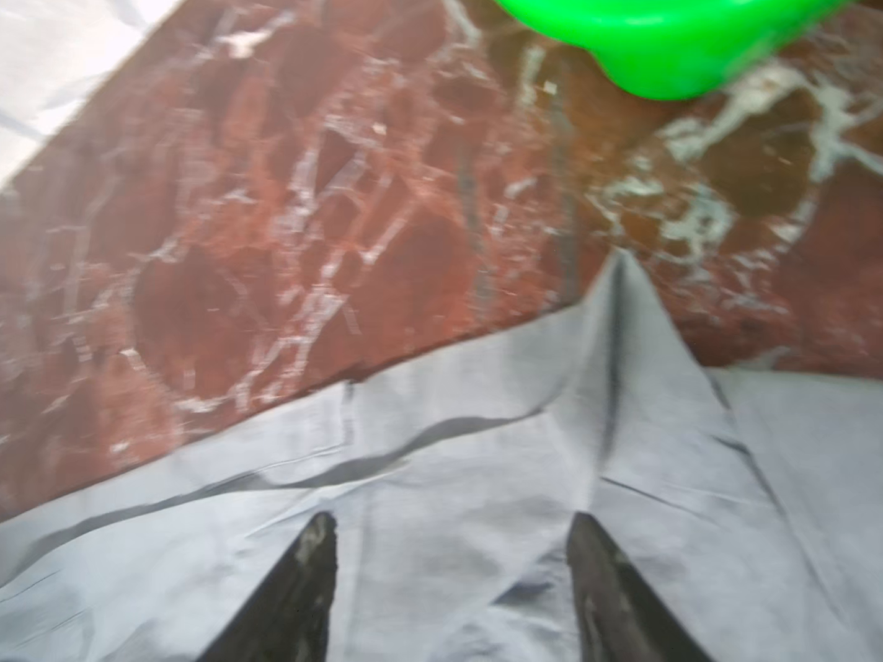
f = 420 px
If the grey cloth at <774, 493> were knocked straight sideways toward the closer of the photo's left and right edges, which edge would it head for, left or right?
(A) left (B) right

B

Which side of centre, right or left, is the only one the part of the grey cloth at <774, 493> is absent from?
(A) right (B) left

B

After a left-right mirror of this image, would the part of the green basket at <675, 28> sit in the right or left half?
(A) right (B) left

B

